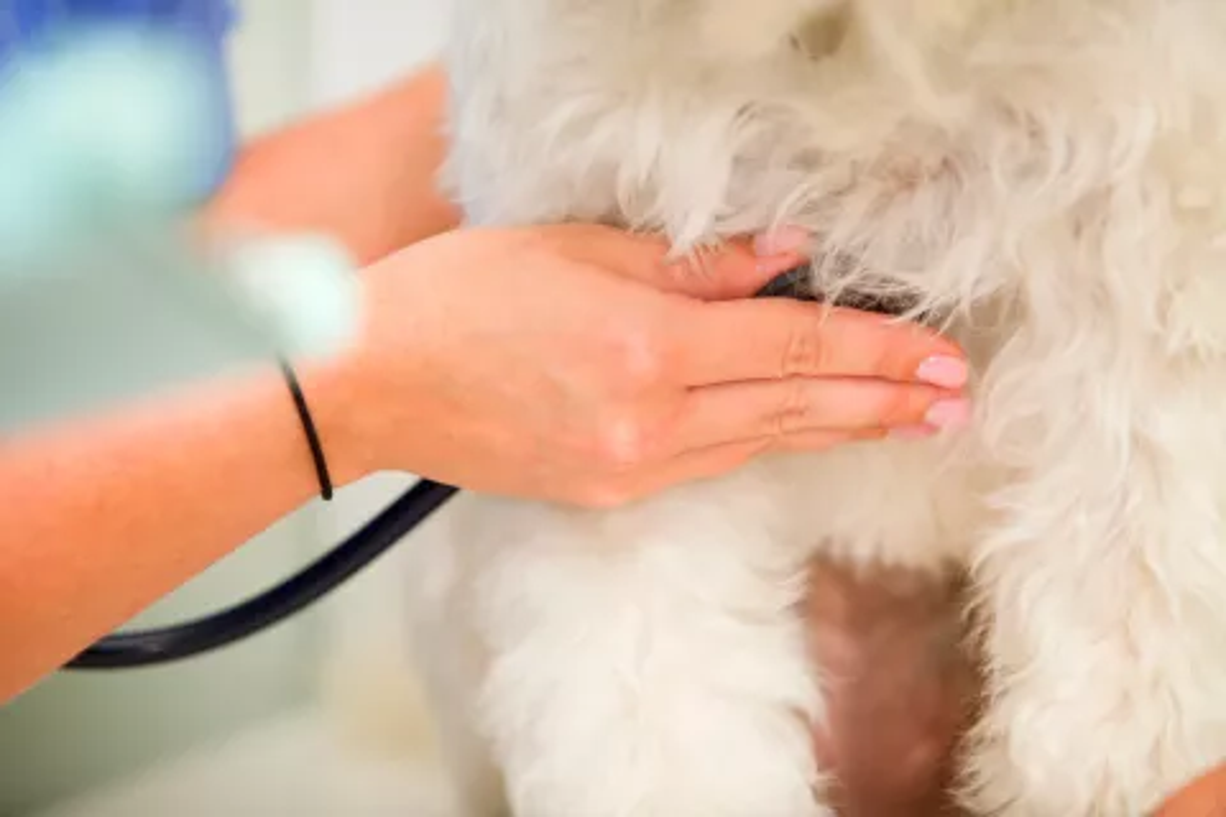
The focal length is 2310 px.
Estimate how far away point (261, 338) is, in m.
0.681
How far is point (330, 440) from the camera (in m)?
0.668
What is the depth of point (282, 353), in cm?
66.8
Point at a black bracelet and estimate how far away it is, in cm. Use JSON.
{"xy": [310, 432], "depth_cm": 66.2}
